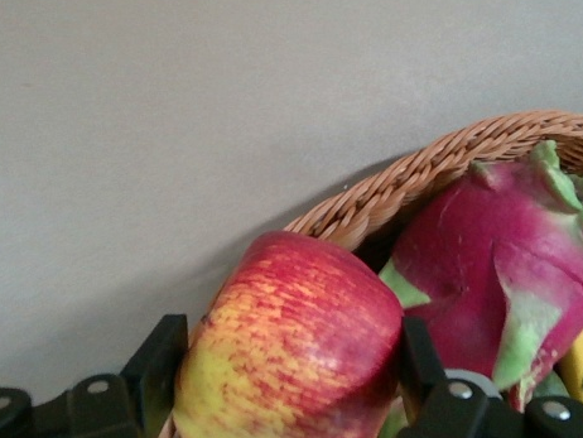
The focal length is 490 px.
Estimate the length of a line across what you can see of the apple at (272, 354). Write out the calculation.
Physical size ≈ 5.6 cm
Opposite edges: (200, 322), (387, 407)
Size in the image = √((387 − 200)² + (407 − 322)²) = 205 px
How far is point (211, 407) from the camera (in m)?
0.12
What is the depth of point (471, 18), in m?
0.34
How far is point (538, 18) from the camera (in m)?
0.36
